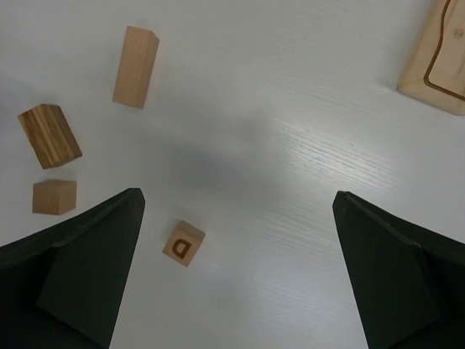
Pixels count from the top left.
To sit at the horizontal centre of the frame, the small light-tan wooden cube at (54, 195) should move right.
With respect to the small light-tan wooden cube at (54, 195), the grain-faced block at (139, 50) is positioned to the right in the frame.
In image terms, the vertical direction the small light-tan wooden cube at (54, 195) must move to reach the grain-faced block at (139, 50) is up.
